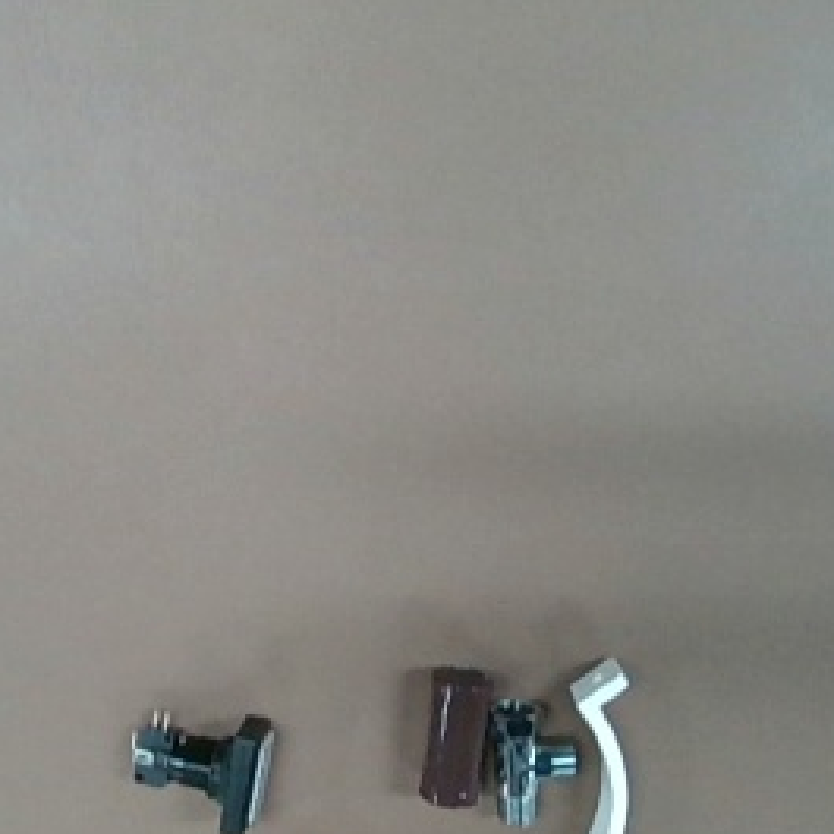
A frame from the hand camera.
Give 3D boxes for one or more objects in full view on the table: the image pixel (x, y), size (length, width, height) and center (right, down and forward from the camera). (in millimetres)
- metal pipe fitting: [524, 760]; [60, 38, 19]; [54, 163, 581] mm

